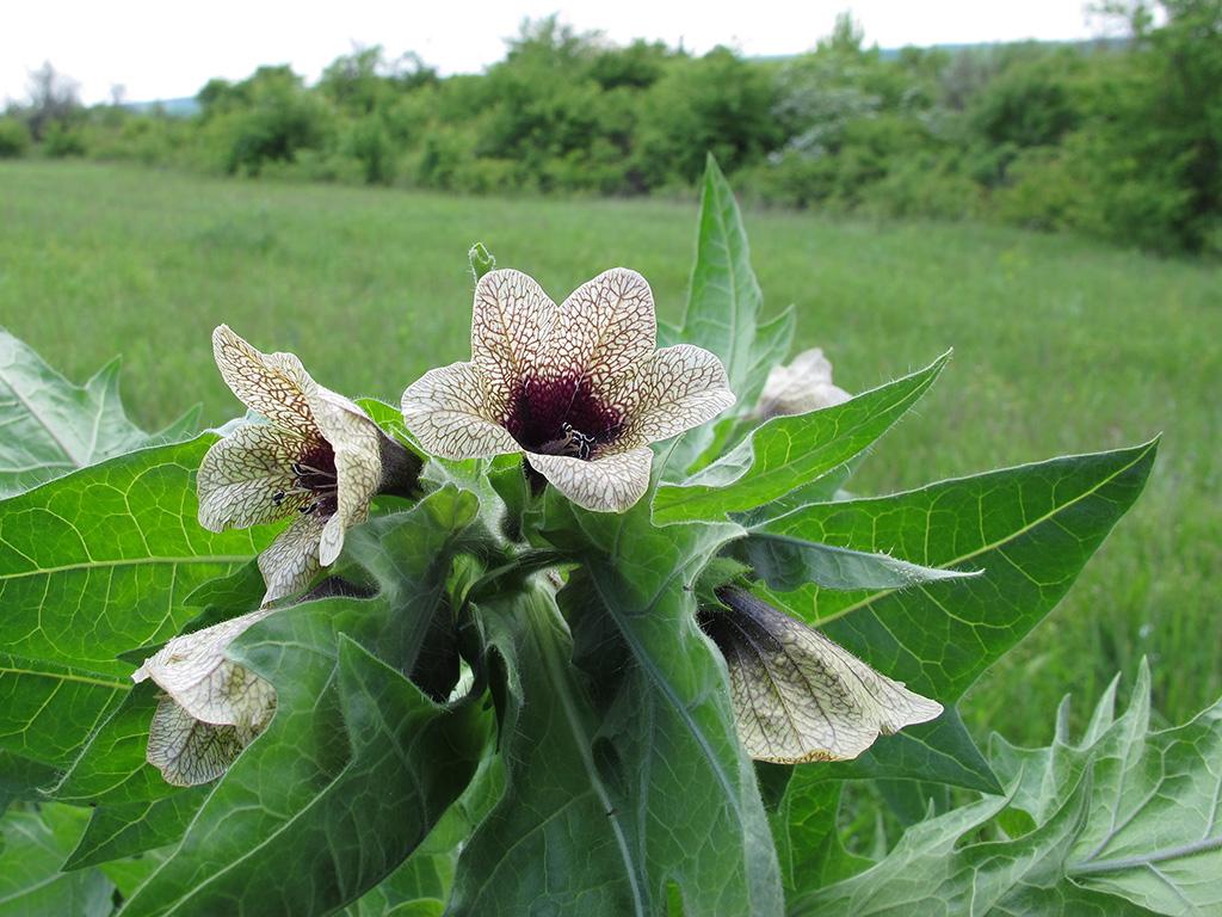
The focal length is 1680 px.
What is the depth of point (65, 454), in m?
0.214
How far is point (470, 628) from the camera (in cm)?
15.8
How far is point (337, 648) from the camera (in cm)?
14.0
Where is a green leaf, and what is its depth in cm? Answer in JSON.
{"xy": [963, 611], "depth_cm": 17.6}
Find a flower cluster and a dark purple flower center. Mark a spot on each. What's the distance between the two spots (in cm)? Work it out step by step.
Flower cluster: at (566, 445), depth ~ 15.9 cm
Dark purple flower center: at (561, 417), depth ~ 16.3 cm
Gap in the image plane ~ 0.3 cm
Depth gap = 16.3 - 15.9 = 0.4 cm
Straight-line distance = sqrt(gap in the image plane**2 + depth gap**2) = sqrt(0.3**2 + 0.4**2) = 0.5 cm
